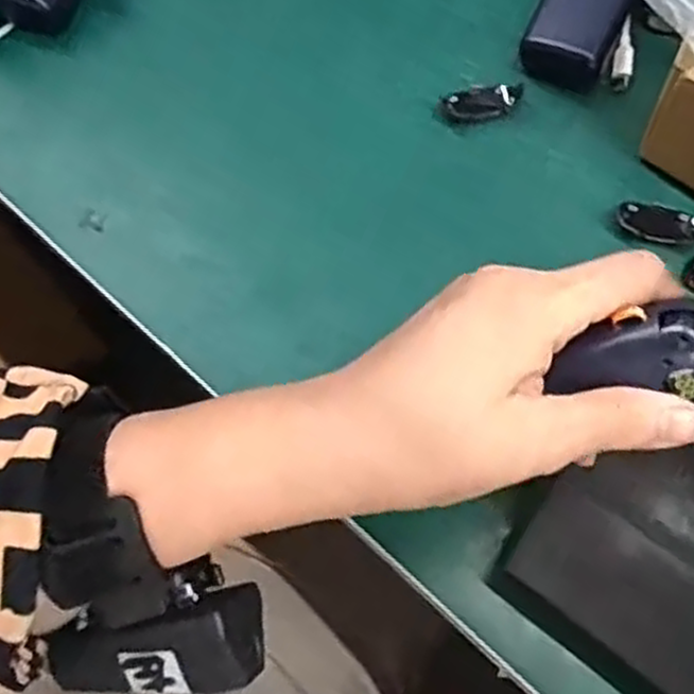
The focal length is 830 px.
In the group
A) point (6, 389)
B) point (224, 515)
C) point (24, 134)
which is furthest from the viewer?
point (24, 134)

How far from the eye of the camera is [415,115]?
1.356ft

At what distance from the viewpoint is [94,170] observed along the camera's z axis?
422 mm

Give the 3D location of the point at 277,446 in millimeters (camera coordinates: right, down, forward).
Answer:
(-21, 29, 256)

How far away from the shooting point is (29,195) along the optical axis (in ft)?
1.356

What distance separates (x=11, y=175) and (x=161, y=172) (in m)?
0.074

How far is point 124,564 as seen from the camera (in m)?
0.272

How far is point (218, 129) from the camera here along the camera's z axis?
426mm

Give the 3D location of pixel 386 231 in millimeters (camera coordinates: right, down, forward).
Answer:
(20, -58, 403)

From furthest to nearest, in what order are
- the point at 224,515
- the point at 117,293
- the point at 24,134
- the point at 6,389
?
the point at 24,134 > the point at 117,293 > the point at 6,389 > the point at 224,515

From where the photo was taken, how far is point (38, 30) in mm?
453

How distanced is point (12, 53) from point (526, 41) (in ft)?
0.921

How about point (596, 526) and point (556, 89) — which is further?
point (556, 89)

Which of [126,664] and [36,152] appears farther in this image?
[36,152]

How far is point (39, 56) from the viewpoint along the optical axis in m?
0.451

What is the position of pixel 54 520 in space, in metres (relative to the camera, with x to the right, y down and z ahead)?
(-0.090, 0.053, 0.269)

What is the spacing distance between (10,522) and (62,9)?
1.002 feet

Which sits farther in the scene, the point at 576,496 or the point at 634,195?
the point at 634,195

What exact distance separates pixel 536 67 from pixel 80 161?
24.0 cm

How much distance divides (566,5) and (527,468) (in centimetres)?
27.2

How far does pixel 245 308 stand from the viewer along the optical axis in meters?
0.392

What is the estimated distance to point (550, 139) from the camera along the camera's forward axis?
40.6 cm

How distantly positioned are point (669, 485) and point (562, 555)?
5.4 centimetres
